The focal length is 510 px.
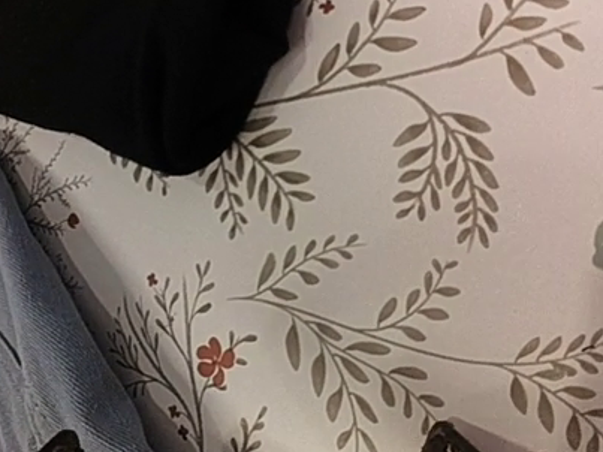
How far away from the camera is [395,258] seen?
4.33 inches

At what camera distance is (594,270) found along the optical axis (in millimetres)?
88

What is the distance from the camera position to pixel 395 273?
0.110 meters

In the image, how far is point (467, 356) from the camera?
3.94 inches

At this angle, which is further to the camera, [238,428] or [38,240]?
[38,240]

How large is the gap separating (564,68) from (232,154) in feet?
0.282

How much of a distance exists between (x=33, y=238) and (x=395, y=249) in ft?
0.438

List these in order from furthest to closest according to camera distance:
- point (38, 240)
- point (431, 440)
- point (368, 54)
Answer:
1. point (38, 240)
2. point (368, 54)
3. point (431, 440)

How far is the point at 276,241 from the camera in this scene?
0.414 ft

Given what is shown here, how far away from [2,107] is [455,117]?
18.5cm

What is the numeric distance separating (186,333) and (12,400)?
104 mm

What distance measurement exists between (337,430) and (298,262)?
1.62 inches

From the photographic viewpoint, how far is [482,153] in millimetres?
102

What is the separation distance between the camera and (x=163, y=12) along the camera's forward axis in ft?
0.359

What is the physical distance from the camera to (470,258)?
0.334 feet

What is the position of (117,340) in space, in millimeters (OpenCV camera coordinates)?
(-58, 37, 154)

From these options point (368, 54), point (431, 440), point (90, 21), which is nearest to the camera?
point (431, 440)

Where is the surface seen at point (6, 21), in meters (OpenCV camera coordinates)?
(-0.130, -0.091, 0.188)

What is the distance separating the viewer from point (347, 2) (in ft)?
0.395

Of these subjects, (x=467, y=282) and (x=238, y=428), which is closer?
(x=467, y=282)

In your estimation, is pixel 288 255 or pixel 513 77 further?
pixel 288 255

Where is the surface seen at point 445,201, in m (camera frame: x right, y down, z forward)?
(0.030, -0.005, 0.105)

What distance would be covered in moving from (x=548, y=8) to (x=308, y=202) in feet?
0.235
